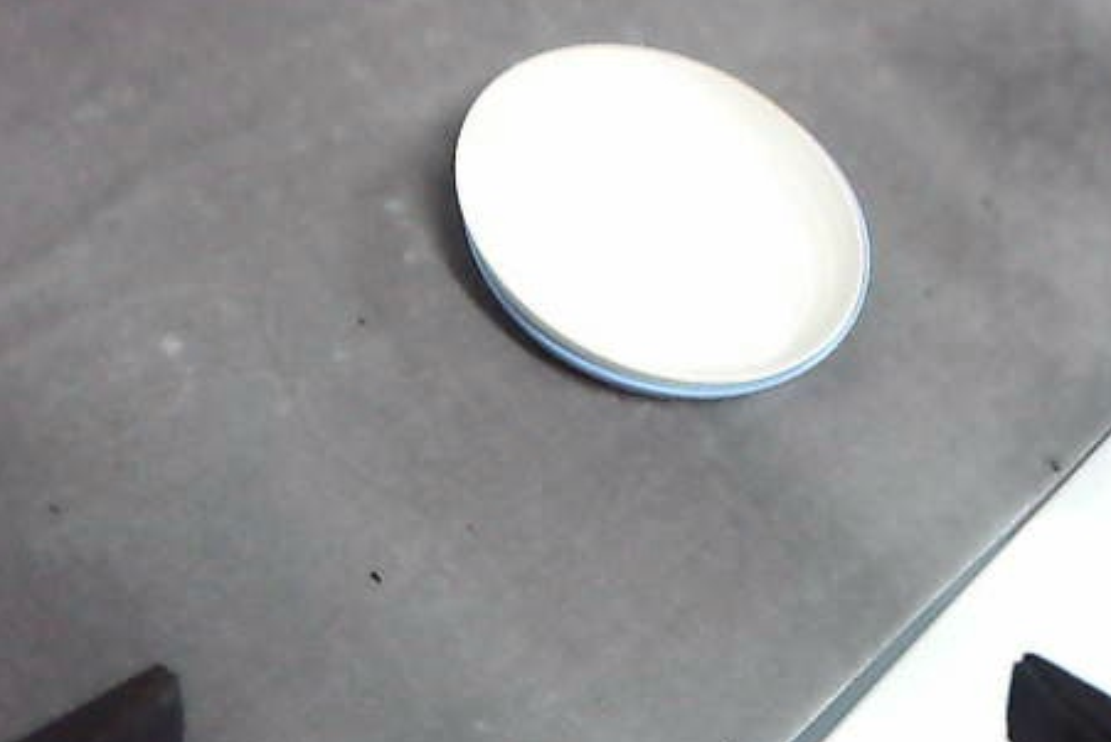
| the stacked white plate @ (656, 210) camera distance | 0.555 m |
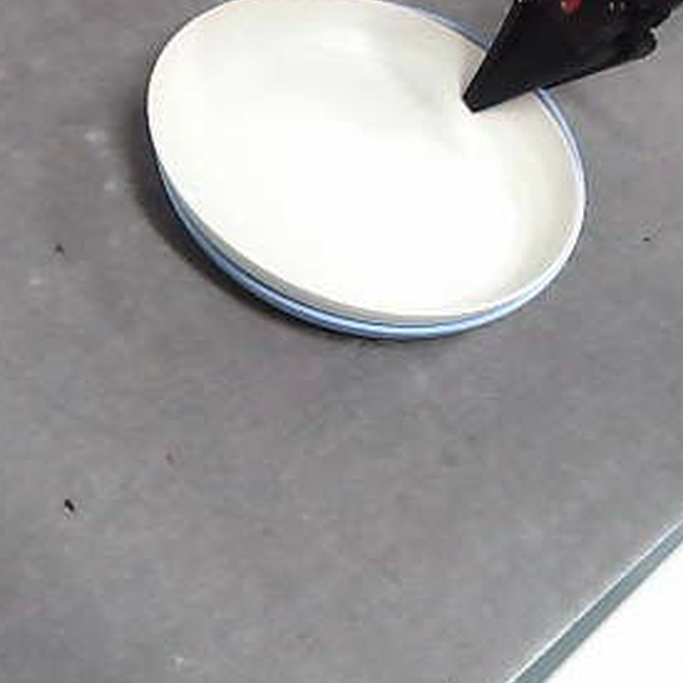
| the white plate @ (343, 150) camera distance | 0.534 m |
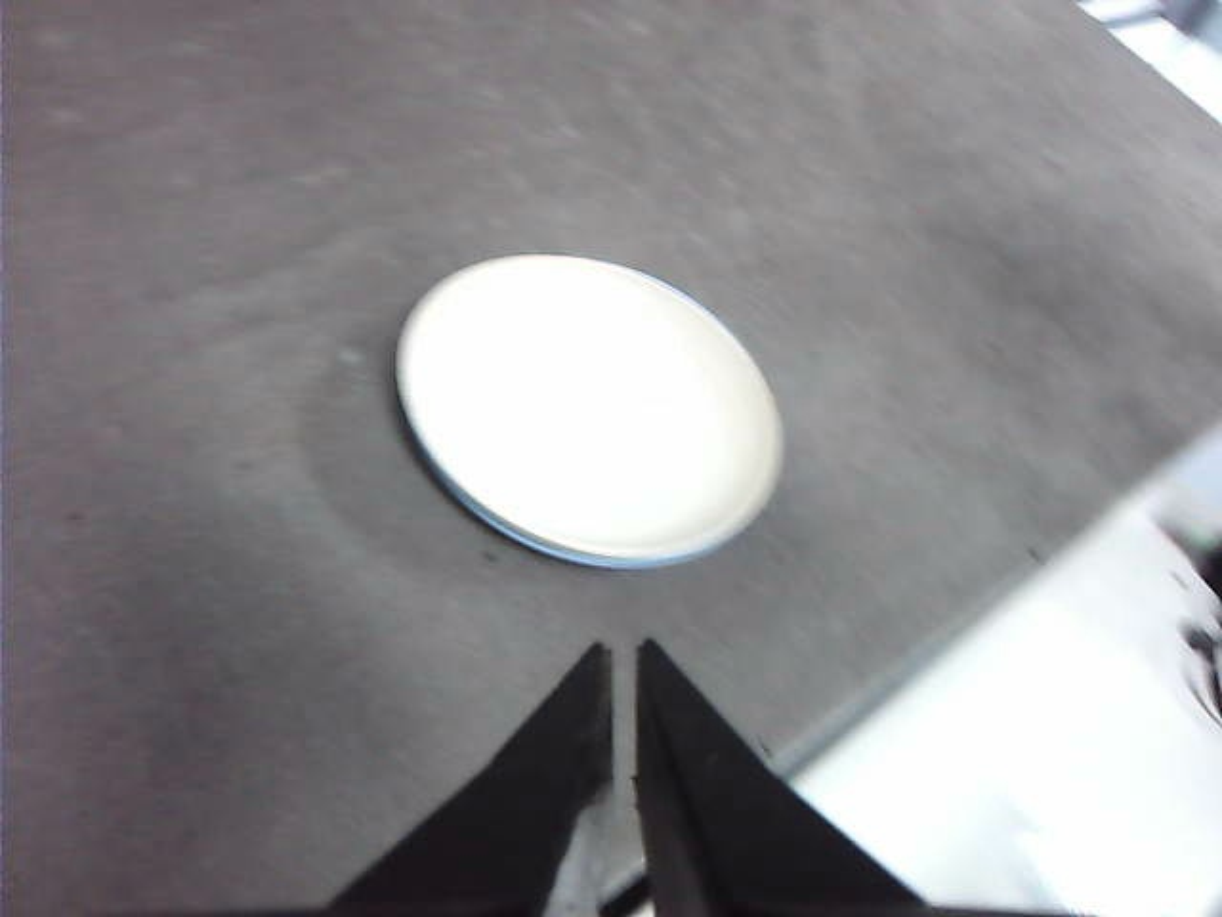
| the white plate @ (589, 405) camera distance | 0.483 m |
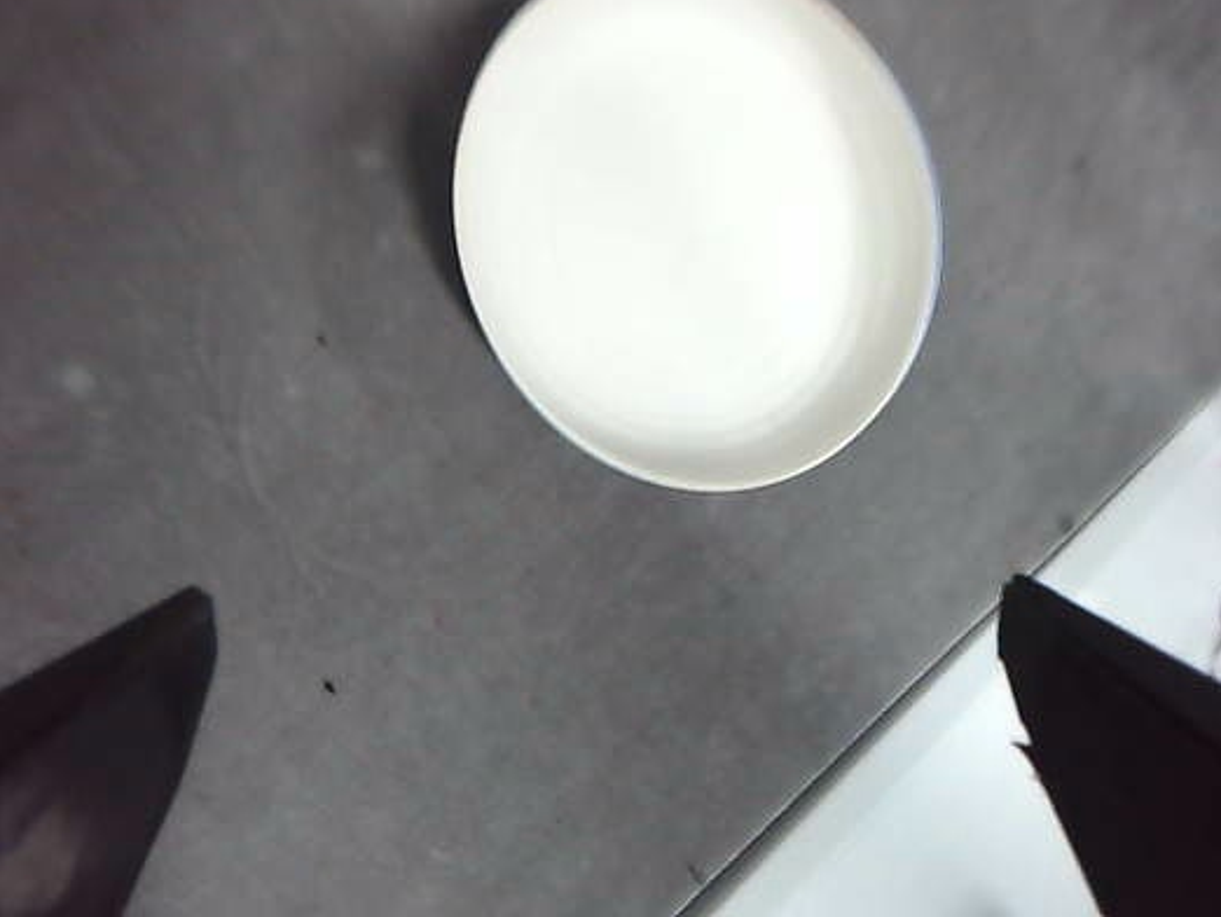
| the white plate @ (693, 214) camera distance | 0.426 m |
